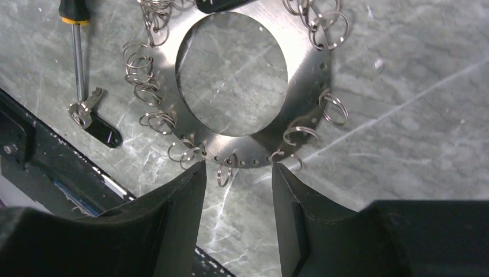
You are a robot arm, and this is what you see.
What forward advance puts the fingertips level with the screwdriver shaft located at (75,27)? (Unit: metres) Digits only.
0.116

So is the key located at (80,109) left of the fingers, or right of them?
left

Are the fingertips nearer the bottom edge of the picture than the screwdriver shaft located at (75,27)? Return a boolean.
True

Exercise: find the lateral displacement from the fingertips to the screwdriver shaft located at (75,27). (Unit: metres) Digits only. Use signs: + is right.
-0.136

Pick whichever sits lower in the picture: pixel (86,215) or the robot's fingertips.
Pixel (86,215)

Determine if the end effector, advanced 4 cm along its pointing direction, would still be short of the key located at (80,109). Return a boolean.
True

